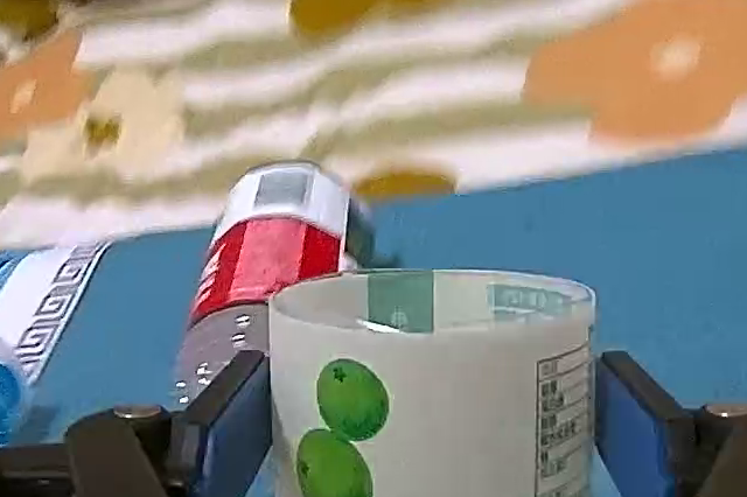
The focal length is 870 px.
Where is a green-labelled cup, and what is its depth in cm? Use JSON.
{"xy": [432, 440], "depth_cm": 11.1}
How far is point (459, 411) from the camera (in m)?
0.11
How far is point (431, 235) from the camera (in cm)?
36.3
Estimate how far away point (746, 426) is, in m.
0.09
